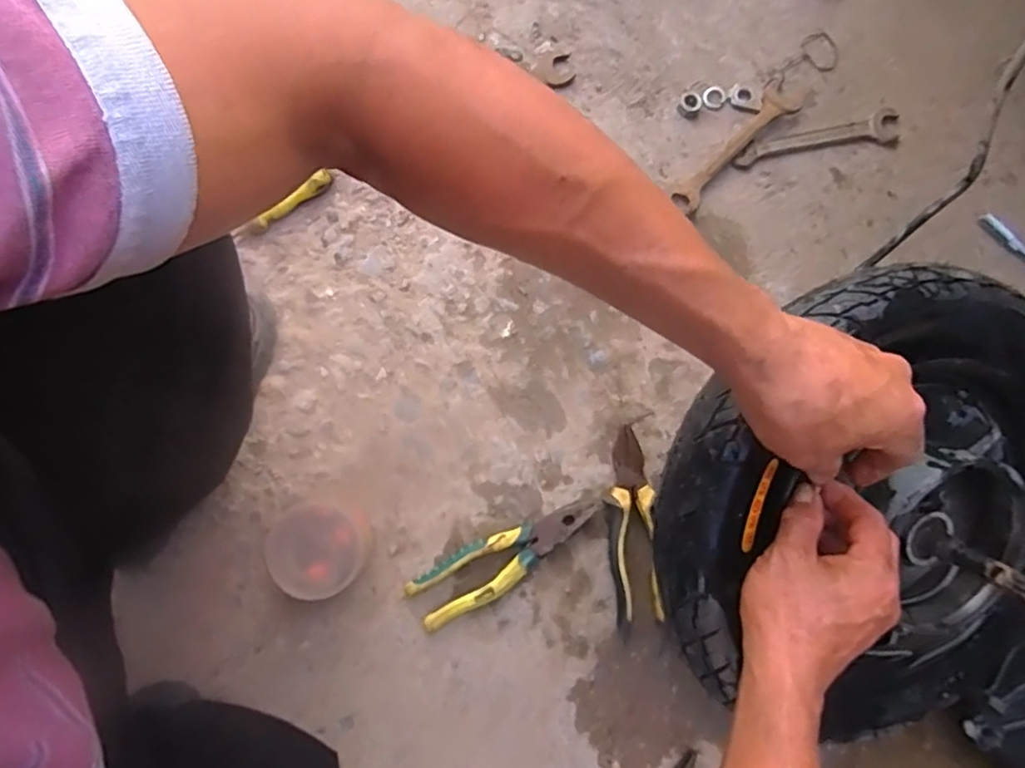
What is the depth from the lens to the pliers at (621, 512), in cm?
59.8
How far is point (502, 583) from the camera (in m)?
0.581
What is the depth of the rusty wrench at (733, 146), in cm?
66.3
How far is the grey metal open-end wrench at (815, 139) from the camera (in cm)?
67.0
